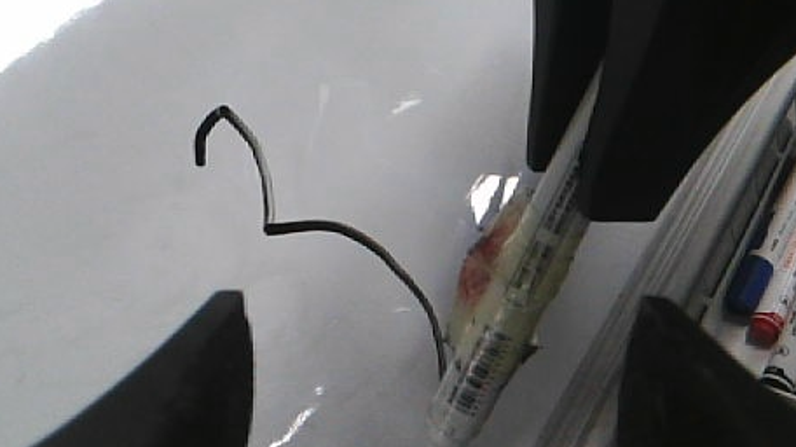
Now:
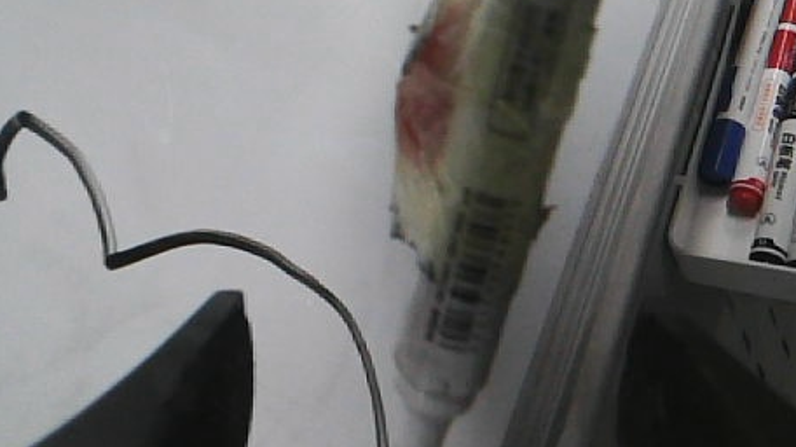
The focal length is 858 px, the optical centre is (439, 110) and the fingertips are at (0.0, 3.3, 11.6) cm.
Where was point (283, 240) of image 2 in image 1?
[392, 243]
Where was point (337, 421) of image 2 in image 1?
[411, 394]
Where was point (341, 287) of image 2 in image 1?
[427, 290]
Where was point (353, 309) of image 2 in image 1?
[435, 309]
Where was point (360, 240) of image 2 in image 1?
[443, 257]
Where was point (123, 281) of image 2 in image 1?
[274, 246]
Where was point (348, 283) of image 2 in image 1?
[432, 289]
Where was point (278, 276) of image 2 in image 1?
[384, 270]
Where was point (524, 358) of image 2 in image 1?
[561, 385]
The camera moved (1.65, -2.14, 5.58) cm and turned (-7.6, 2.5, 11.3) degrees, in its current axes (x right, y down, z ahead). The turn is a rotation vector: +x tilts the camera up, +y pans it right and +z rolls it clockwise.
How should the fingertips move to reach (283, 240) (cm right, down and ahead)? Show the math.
In image 1: (392, 243)
Lens distortion: small
Corrected for the turn = (392, 243) rotated by (7.6, -2.5, -11.3) degrees = (371, 139)
Shift in y = 139 - 240 = -101 px
Pixels from centre = 139 - 110 = 29 px
Depth = (focal length * move down - pixels from centre * move ahead) / shift = (858 * (-2.14) - 29 * 5.58) / (-101) = (-1836.12 - 161.82) / (-101) = -1997.94 / (-101) = 19.8 cm
Right of the camera = (x - centre x) * depth / focal length = (283 - 439) * 19.8 / 858 = -3.6 cm
Down from the camera = (y - centre y) * depth / focal length = (240 - 110) * 19.8 / 858 = 3.0 cm
From the fingertips = (right, down, depth) - fingertips = (-3.6, 3.0, 19.8) - (0.0, 3.3, 11.6) = (-3.6, -0.3, 8.2) cm
Would the fingertips close on that exact spot? no
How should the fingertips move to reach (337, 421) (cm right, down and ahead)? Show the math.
In image 1: (411, 394)
Lens distortion: small
Corrected for the turn = (411, 394) rotated by (7.6, -2.5, -11.3) degrees = (419, 277)
Shift in y = 277 - 421 = -144 px
Pixels from centre = 277 - 110 = 167 px
Depth = (focal length * move down - pixels from centre * move ahead) / shift = (858 * (-2.14) - 167 * 5.58) / (-144) = (-1836.12 - 931.86) / (-144) = -2767.98 / (-144) = 19.2 cm
Right of the camera = (x - centre x) * depth / focal length = (337 - 439) * 19.2 / 858 = -2.3 cm
Down from the camera = (y - centre y) * depth / focal length = (421 - 110) * 19.2 / 858 = 7.0 cm
From the fingertips = (right, down, depth) - fingertips = (-2.3, 7.0, 19.2) - (0.0, 3.3, 11.6) = (-2.3, 3.7, 7.6) cm
Would the fingertips close on that exact spot? no
